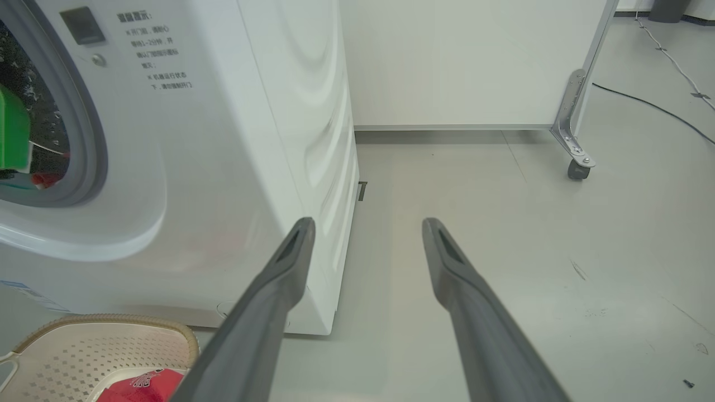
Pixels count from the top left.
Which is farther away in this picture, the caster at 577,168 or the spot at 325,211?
the caster at 577,168
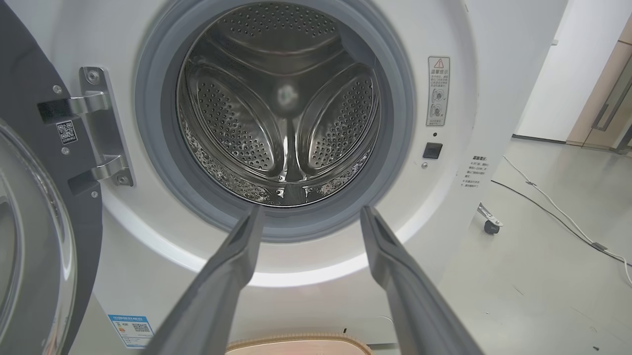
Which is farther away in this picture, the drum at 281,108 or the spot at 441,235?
the drum at 281,108
